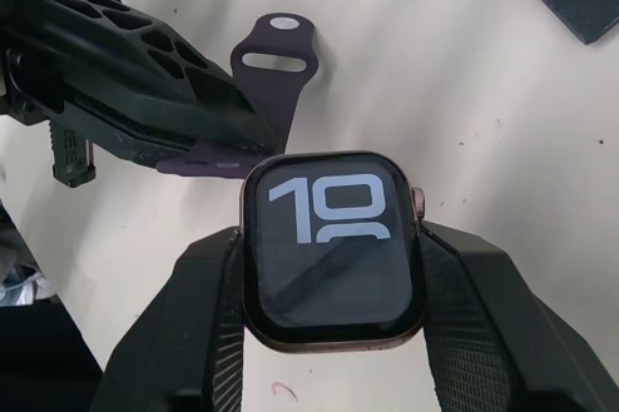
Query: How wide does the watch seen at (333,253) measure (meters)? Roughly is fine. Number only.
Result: 0.03
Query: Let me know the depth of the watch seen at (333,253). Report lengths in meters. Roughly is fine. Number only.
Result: 0.09
